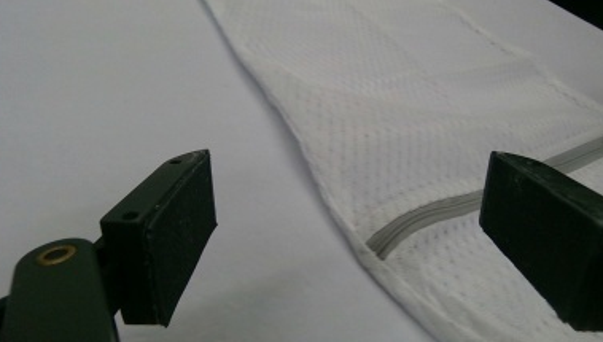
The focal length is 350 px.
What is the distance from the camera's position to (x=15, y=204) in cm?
14.7

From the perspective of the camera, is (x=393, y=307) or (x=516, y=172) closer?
(x=516, y=172)

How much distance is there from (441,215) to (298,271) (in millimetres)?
84

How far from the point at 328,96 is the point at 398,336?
154 millimetres

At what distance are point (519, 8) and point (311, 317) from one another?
51.8cm

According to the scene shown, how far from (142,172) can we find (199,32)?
0.14 meters

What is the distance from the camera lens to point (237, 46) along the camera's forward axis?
0.836 ft

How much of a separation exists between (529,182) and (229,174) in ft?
0.43

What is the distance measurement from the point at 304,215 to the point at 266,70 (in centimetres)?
12.1

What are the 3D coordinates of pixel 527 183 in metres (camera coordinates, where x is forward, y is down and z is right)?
(0.083, 0.003, 0.056)

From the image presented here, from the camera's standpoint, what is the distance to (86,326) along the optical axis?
4.8cm

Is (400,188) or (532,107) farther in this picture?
(532,107)

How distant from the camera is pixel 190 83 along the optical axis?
0.22 m

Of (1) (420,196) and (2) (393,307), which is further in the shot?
(1) (420,196)

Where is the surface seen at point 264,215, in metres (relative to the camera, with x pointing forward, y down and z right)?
(0.165, 0.021, -0.017)

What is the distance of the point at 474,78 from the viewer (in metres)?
0.29

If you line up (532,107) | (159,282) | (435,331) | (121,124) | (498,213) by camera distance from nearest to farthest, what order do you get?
1. (159,282)
2. (498,213)
3. (435,331)
4. (121,124)
5. (532,107)

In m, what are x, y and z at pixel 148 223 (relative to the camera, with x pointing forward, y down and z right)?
(0.068, 0.010, -0.030)

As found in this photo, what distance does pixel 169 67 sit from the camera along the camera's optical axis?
0.23 m

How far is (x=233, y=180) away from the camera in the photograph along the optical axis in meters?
0.17

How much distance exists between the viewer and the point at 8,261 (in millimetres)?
132

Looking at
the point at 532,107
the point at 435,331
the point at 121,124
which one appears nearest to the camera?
the point at 435,331

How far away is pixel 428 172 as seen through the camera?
203 mm
